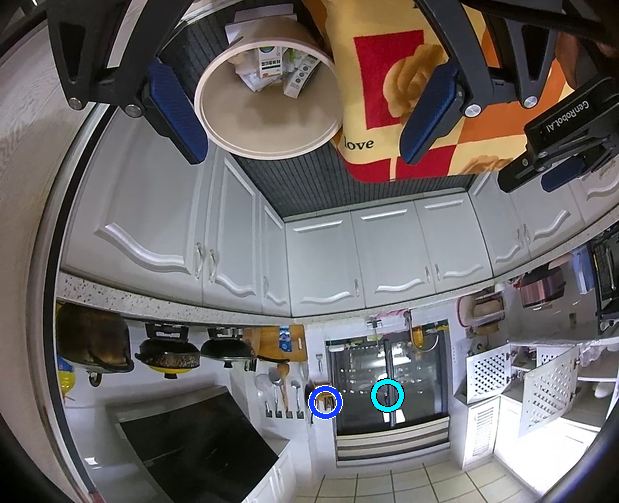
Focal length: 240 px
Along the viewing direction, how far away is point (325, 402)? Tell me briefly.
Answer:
61.5 inches, roughly.
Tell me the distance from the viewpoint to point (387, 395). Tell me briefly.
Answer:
Maybe 65.4 inches.
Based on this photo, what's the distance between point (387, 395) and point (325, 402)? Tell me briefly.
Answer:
Straight line: 22.9 inches.
